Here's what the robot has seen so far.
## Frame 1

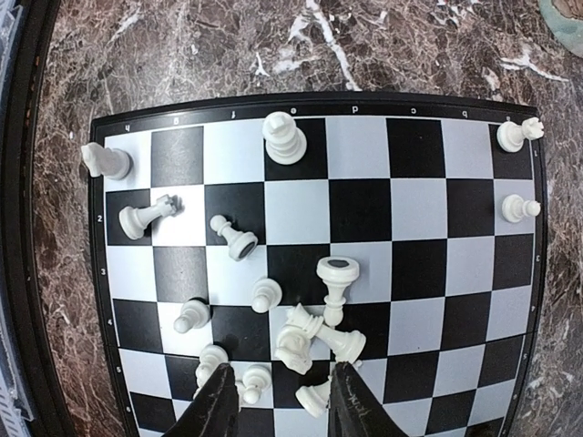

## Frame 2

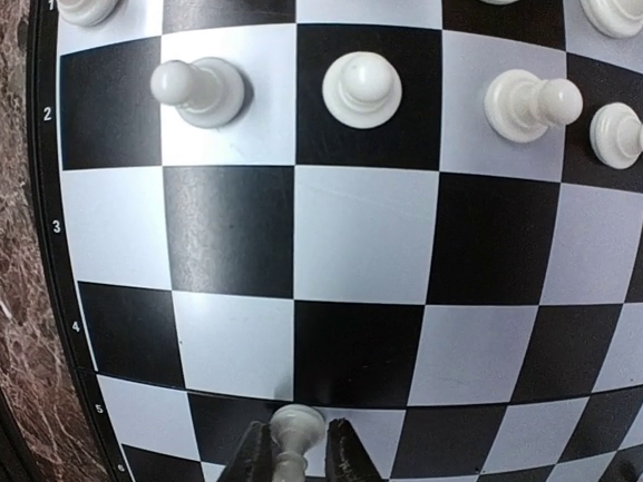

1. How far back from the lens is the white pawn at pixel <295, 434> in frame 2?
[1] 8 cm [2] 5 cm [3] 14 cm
1
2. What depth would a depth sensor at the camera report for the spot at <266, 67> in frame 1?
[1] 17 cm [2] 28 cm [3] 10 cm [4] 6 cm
1
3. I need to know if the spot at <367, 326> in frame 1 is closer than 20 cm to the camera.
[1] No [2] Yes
2
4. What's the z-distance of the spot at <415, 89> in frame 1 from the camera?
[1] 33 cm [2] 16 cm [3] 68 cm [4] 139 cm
2
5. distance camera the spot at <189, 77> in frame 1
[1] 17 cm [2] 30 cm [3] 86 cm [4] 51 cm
1
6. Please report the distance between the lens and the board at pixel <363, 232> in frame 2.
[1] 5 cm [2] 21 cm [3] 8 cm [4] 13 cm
3
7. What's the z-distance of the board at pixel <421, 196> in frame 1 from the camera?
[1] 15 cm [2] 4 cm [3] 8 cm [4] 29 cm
1
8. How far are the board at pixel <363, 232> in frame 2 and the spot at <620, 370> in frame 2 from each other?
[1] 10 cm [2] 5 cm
1
